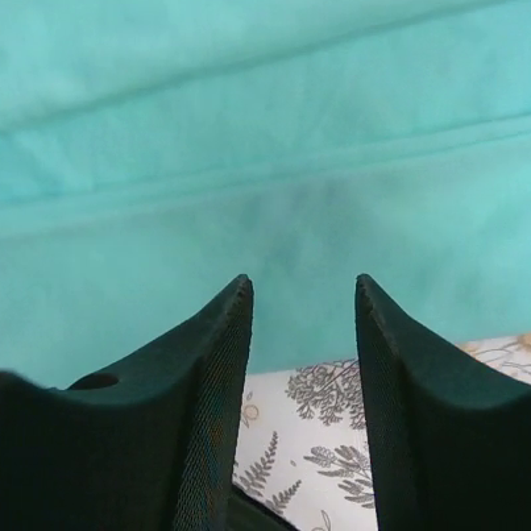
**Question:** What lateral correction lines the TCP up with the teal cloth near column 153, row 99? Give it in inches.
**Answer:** left by 3.0 in

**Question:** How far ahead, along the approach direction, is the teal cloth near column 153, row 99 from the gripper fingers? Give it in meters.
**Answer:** around 0.128 m

